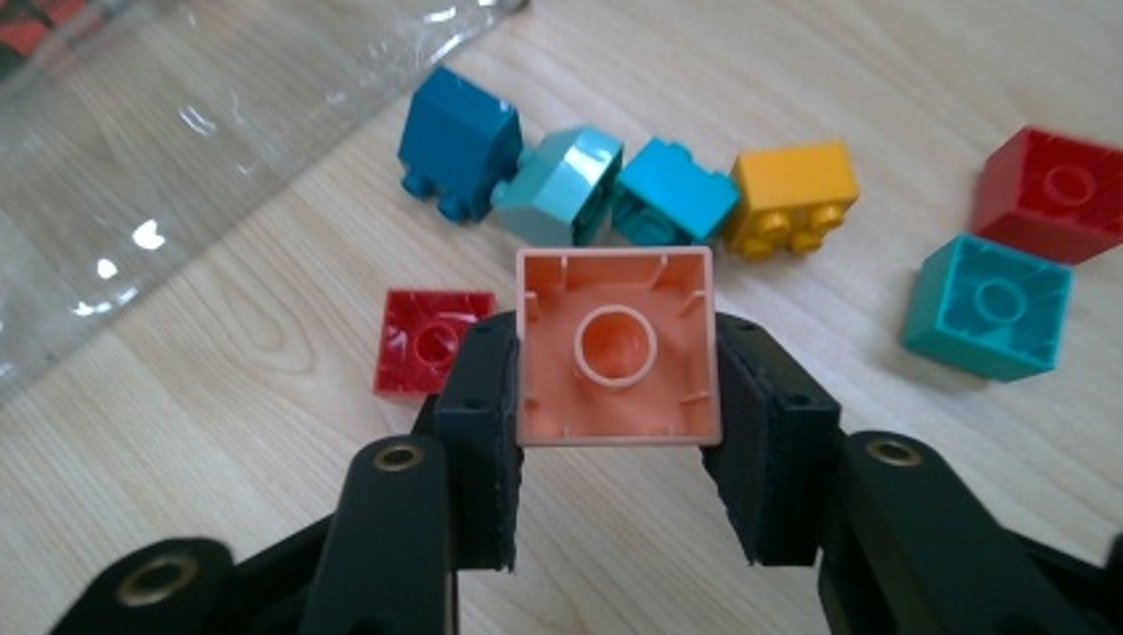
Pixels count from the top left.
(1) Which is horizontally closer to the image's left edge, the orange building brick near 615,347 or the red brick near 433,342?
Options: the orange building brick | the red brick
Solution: the red brick
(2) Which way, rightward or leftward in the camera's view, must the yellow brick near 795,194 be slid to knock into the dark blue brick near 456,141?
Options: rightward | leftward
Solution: leftward
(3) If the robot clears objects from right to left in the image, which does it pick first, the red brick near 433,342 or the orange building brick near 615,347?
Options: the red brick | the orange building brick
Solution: the orange building brick
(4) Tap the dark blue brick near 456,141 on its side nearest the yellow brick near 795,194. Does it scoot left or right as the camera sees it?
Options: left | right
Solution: left
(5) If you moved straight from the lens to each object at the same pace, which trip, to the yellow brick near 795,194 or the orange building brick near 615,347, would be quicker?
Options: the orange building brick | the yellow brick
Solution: the orange building brick
